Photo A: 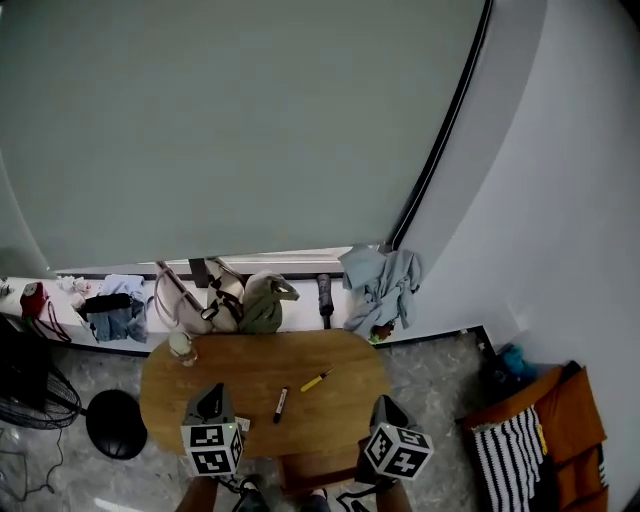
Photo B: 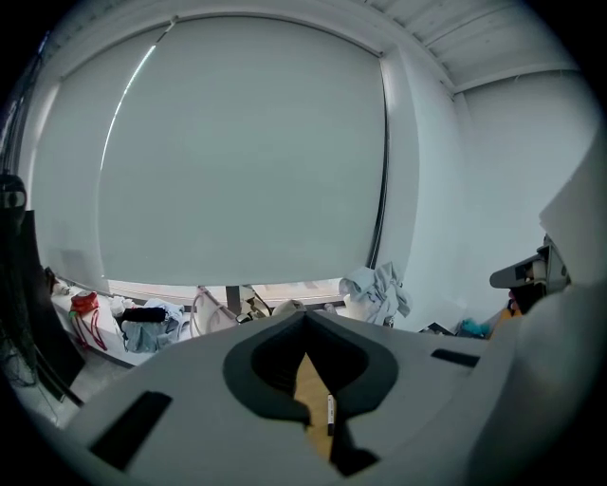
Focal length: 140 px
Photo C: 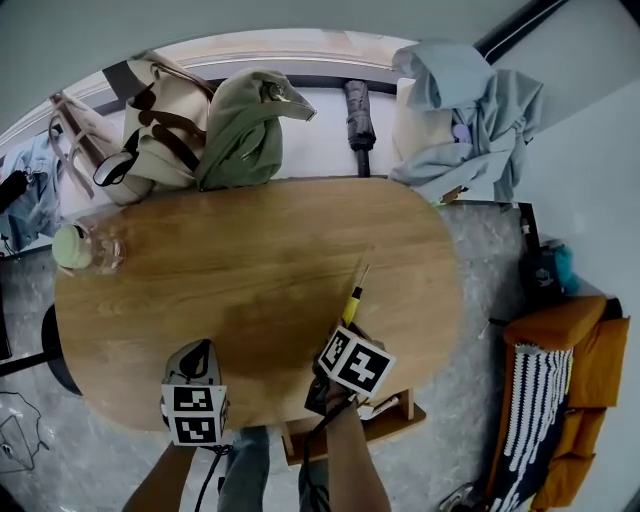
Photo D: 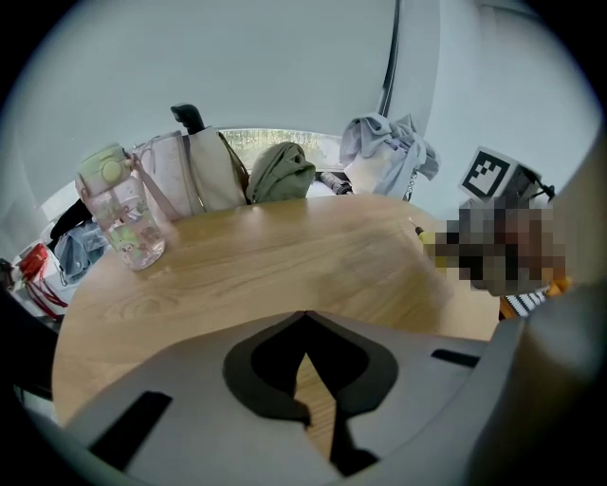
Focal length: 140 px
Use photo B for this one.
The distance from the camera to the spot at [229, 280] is 69.4 centimeters.
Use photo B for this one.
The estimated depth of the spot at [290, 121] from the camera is 62.4 centimeters.
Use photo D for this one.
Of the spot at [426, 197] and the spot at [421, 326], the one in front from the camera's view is the spot at [421, 326].
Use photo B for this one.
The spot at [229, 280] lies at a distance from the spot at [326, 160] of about 83.8 centimeters.
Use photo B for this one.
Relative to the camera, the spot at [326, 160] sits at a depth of 73.4 centimeters.
